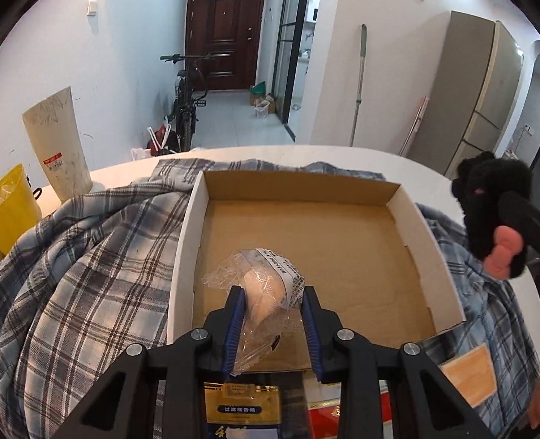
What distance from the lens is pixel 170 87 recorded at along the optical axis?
2240mm

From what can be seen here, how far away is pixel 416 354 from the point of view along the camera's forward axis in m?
0.054

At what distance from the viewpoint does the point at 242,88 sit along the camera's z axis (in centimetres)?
341.2

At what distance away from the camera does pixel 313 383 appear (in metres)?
0.111

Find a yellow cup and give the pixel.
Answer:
(6, 211)

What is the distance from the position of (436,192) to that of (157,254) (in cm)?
48.4

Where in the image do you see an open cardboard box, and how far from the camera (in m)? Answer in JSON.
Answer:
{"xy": [309, 186], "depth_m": 0.243}

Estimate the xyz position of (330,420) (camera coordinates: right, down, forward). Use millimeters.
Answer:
(35, 115, 85)

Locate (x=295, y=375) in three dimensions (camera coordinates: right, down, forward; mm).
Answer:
(16, 102, 119)

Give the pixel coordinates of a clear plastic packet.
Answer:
(264, 285)

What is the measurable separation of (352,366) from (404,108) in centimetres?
185.1

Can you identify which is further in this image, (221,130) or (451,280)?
(221,130)

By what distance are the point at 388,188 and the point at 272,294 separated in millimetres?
219

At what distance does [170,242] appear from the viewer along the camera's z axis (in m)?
0.207

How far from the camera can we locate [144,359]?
0.186 ft

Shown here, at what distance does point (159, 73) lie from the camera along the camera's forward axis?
5.629 feet

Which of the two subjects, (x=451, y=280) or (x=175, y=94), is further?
(x=175, y=94)

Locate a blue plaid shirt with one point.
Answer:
(82, 265)

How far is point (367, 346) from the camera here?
0.212 ft

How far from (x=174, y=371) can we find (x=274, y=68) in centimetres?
316.2

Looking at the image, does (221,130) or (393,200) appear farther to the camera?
(221,130)

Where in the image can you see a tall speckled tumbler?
(56, 146)
